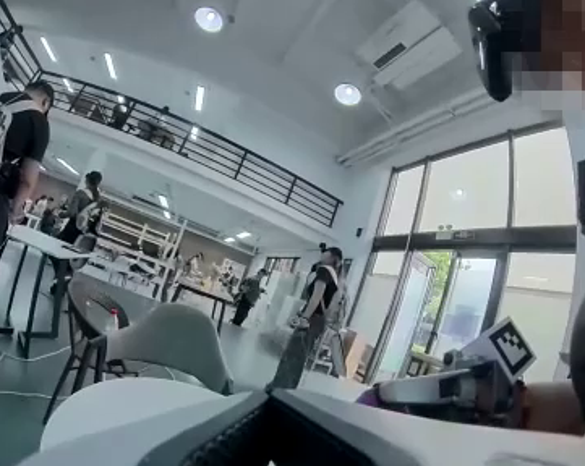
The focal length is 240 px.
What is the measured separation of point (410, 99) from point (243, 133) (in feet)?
10.140

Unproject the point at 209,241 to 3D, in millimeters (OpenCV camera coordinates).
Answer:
(-1779, 165, 5111)

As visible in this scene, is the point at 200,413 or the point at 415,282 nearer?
the point at 200,413

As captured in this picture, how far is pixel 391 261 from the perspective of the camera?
4118 millimetres

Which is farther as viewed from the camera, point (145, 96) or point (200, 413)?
point (145, 96)

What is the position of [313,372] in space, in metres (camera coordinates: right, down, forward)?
(0.336, 1.940, 3.077)

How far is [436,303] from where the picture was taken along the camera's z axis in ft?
10.829

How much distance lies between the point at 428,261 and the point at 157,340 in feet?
13.121

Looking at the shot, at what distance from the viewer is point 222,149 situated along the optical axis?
4.466m

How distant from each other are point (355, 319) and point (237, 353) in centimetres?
223.9

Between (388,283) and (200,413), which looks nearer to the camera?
(200,413)

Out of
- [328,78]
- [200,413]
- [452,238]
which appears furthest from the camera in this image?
[328,78]

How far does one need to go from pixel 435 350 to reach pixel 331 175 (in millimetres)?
3828

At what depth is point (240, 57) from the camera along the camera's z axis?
3.909 meters

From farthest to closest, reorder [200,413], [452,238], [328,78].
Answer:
[328,78]
[452,238]
[200,413]

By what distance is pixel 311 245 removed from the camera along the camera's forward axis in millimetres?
4993

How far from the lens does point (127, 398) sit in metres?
0.330

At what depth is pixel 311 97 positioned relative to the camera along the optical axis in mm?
4561

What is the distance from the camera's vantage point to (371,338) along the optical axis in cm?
366.7

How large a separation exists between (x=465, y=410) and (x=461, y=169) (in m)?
4.515

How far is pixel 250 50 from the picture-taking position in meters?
3.825

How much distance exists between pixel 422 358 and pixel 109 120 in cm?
571.4

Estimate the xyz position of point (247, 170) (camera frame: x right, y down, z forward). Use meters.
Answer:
(-0.830, -1.185, 4.559)
